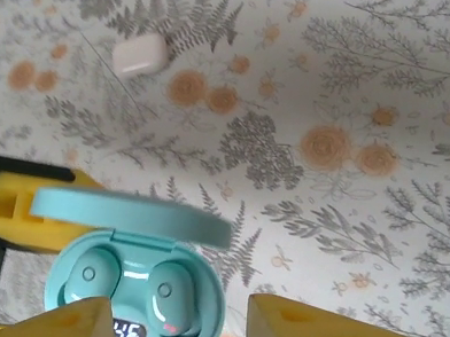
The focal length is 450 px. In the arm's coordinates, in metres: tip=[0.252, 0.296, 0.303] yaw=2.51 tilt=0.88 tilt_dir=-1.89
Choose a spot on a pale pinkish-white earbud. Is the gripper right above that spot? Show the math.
Pale pinkish-white earbud: pixel (141, 54)
Spot straight below the gripper: (233, 318)
Error right in the picture ≈ -0.131 m
Error up in the picture ≈ 0.259 m
Picture right, in the arm's axes = (cos(yaw), sin(yaw)) = (cos(2.51), sin(2.51)) = (-0.807, 0.590)
Picture up, in the arm's axes = (-sin(yaw), cos(yaw)) = (-0.590, -0.807)
Move = error right × picture right + error up × picture up = -0.131 × (-0.807, 0.590) + 0.259 × (-0.590, -0.807) = (-0.047, -0.286) m
Target = tip + move = (0.252, 0.296) + (-0.047, -0.286) = (0.205, 0.010) m
Distance to move = √((-0.047)² + (-0.286)²) = 0.290 m
Lined up (within 0.02 m)? 0.290 ≥ 0.02, so no
